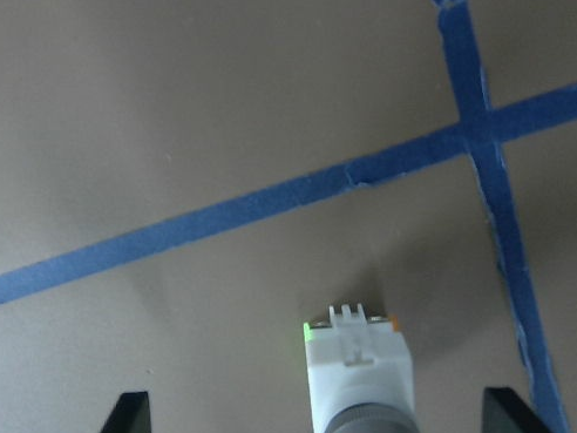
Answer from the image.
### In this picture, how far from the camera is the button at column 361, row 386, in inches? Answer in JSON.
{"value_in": 6.0}

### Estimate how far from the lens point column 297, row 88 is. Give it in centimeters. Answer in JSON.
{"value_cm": 16.5}

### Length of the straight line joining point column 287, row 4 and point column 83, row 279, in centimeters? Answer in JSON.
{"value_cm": 11.2}

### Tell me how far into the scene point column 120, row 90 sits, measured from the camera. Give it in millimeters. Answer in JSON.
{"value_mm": 164}

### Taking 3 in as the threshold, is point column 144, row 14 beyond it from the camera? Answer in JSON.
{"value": true}

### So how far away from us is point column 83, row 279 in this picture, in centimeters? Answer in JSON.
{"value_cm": 18.4}

